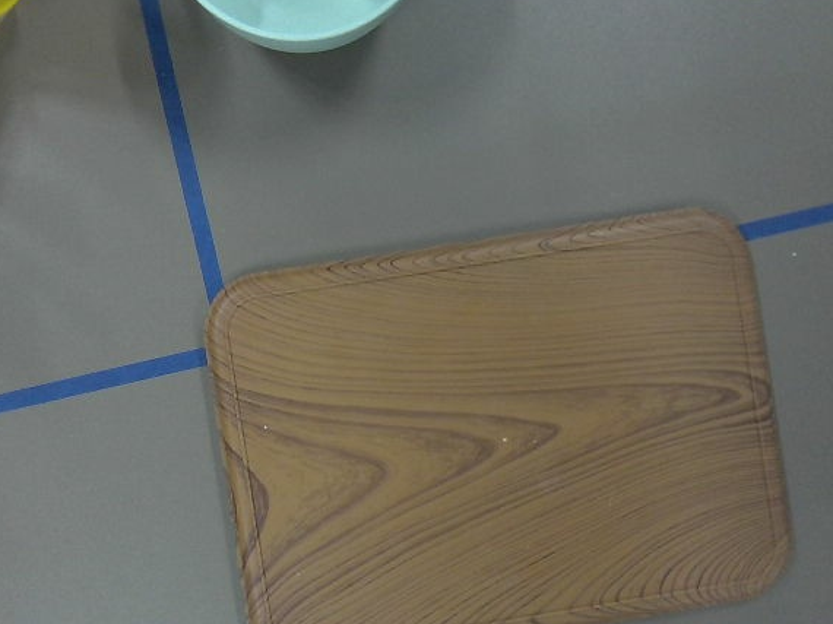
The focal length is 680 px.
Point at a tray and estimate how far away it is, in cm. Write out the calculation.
Pixel: (500, 439)
Edges: (229, 481), (771, 398)
Size in the image = √((771 - 229)² + (481 - 398)²) = 548 px
Actual size ≈ 30.5 cm
Depth = focal length · actual size / size in the image = 680 · 30.5 / 548 = 37.8 cm
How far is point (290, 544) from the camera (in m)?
0.37
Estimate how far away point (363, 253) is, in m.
0.38
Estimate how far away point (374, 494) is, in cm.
37.2
